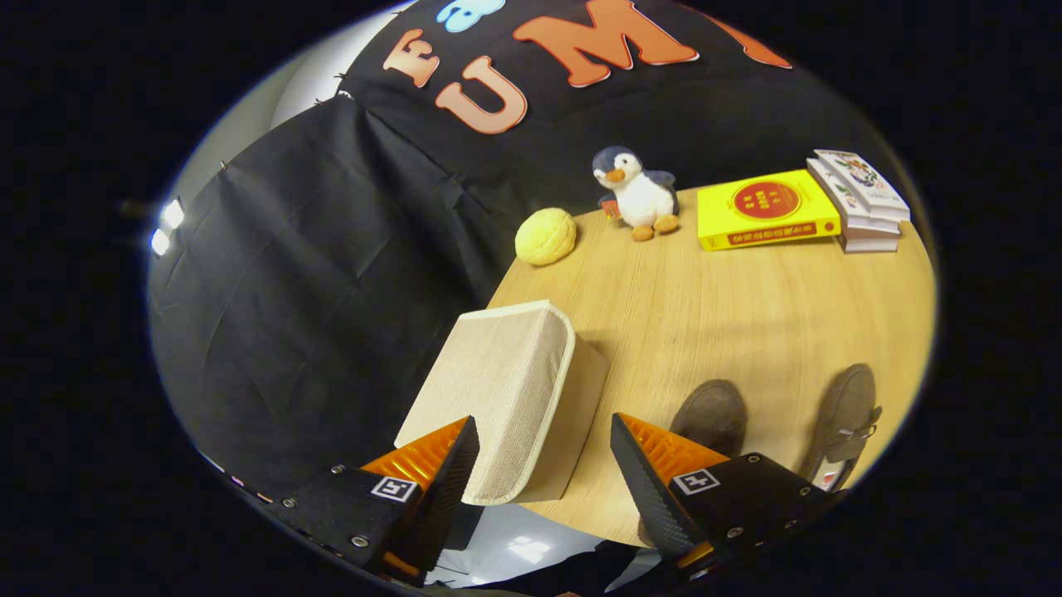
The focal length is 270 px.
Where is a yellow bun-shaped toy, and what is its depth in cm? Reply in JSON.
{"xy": [548, 229], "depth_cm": 62.4}
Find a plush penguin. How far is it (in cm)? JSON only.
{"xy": [643, 196], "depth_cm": 48.0}
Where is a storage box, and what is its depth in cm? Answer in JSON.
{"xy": [518, 371], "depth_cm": 26.1}
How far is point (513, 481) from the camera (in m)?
0.200
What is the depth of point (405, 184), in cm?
90.1
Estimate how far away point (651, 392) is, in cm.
33.3
